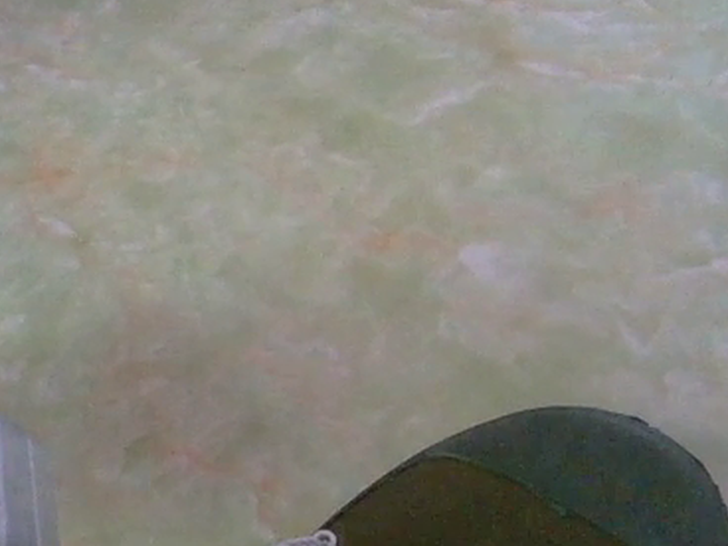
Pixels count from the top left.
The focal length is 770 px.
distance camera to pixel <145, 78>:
45.8 centimeters.
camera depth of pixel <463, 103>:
38.3 centimeters.
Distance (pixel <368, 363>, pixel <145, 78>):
25.5 centimeters.
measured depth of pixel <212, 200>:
37.7 centimeters.
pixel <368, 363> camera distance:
30.0 centimeters.
